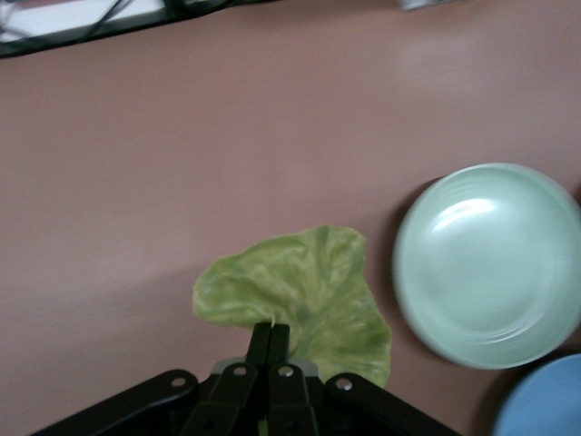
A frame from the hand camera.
[request] Distance of the point at [14, 126] from the lens? Report lengths in millimeters.
[reply] Looking through the camera, the point at [14, 126] is about 340mm away.
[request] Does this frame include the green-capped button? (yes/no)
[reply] No.
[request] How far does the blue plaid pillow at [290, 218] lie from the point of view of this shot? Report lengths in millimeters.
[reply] I can't see the blue plaid pillow here.
[request] At which pixel can you see the lettuce, and how far away, in millimeters?
[reply] [299, 301], 158mm
